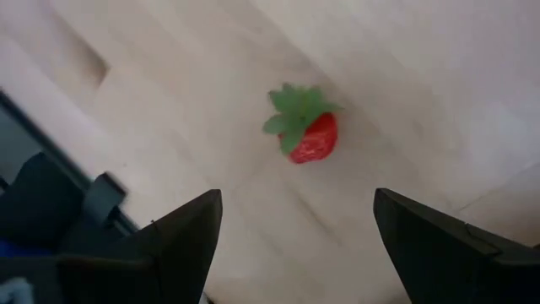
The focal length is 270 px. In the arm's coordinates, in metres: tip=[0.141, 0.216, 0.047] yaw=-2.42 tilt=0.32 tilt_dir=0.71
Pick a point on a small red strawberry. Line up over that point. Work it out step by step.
Small red strawberry: pixel (305, 126)
Where the gripper would land: (318, 154)
Offset right in the picture ~ -0.004 m
Offset up in the picture ~ 0.023 m
Picture right, in the arm's axes = (cos(yaw), sin(yaw)) = (cos(-2.42), sin(-2.42)) = (-0.751, -0.661)
Picture up, in the arm's axes = (-sin(yaw), cos(yaw)) = (0.661, -0.751)
Move = offset right * picture right + offset up * picture up = -0.004 * (-0.751, -0.661) + 0.023 * (0.661, -0.751) = (0.018, -0.015) m
Goal = tip + move = (0.141, 0.216) + (0.018, -0.015) = (0.159, 0.201) m
Length of the move = sqrt(0.018**2 + (-0.015)**2) = 0.023 m
Lined up to begin with (within 0.02 m)? 0.023 >= 0.02, so no
